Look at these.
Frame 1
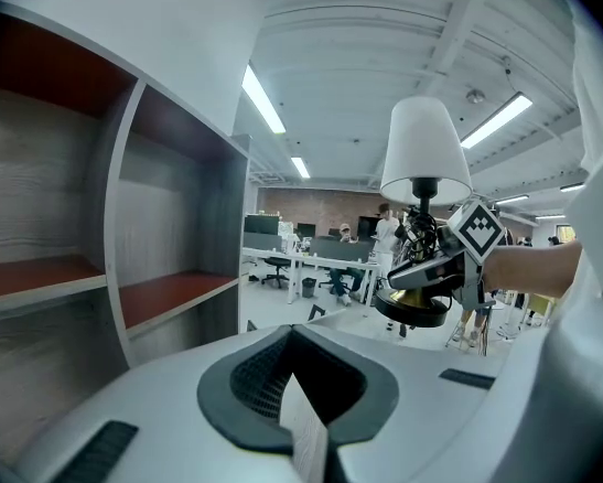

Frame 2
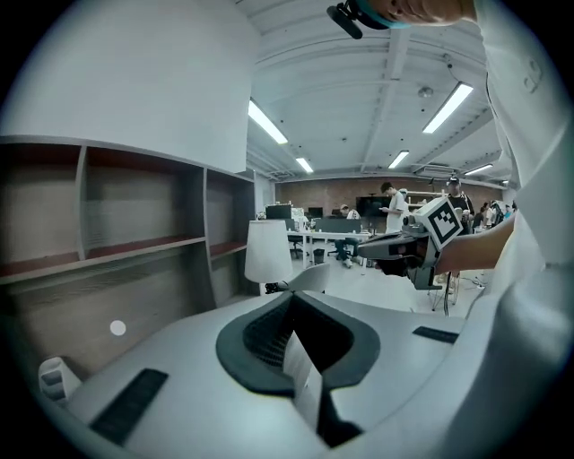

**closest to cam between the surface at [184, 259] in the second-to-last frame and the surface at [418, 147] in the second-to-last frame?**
The surface at [418, 147] in the second-to-last frame

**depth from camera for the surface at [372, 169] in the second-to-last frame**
12.9 ft

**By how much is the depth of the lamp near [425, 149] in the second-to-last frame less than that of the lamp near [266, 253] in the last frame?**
0.6 ft

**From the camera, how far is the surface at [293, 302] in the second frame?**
0.3 ft

